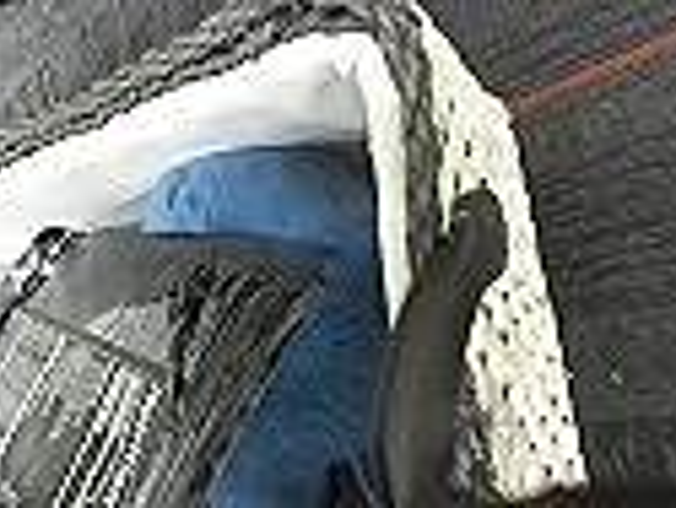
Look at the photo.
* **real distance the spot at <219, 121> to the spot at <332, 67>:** 5.2 cm
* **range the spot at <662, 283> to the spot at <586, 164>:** 6.7 cm
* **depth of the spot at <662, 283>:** 23.9 cm
